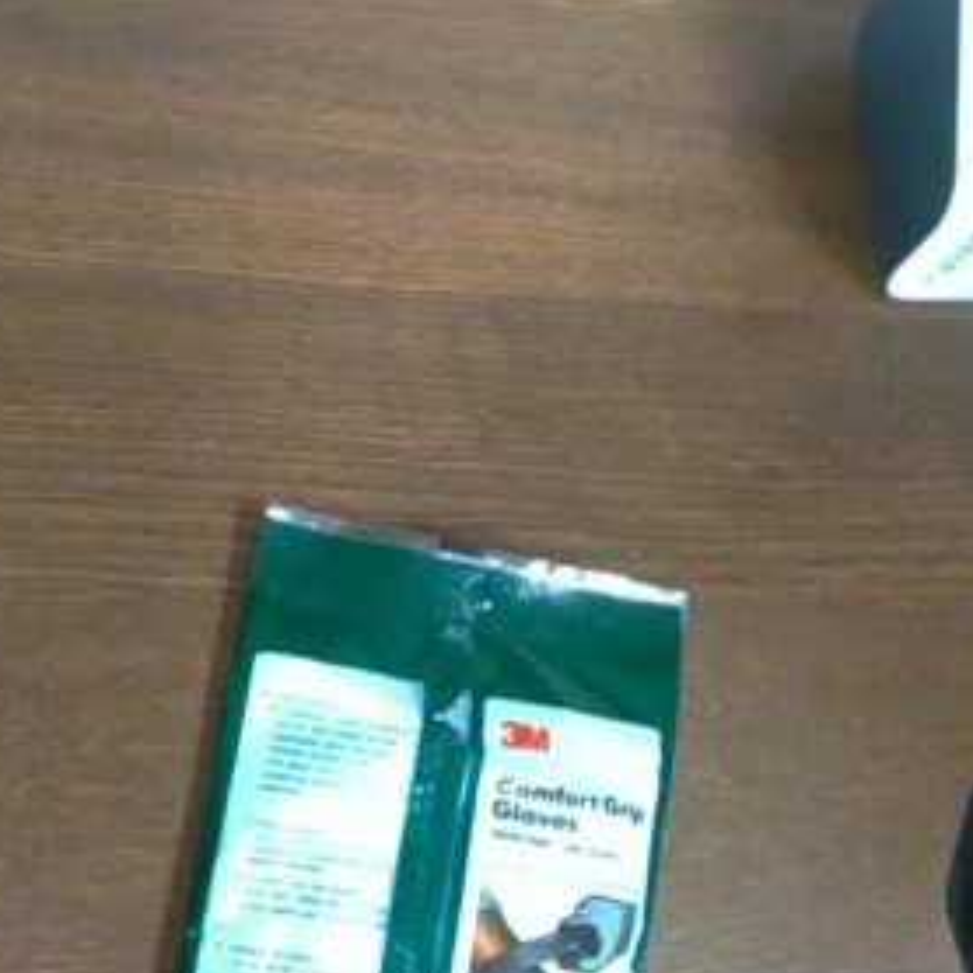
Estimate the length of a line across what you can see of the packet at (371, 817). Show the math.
Actual span ≈ 13.4 cm
Edge pixels: (214, 791), (653, 864)
Span in pixels = sqrt((653 - 214)^2 + (864 - 791)^2) = 445 px
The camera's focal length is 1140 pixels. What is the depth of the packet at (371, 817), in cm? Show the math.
Depth = focal length * actual span / span in pixels = 1140 * 13.4 / 445 = 34.3 cm
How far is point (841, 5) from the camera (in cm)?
45.1
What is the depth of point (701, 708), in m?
0.366
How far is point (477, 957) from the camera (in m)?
0.329
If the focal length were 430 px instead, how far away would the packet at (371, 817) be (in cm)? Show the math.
Depth = focal length * actual span / span in pixels = 430 * 13.4 / 445 = 12.9 cm
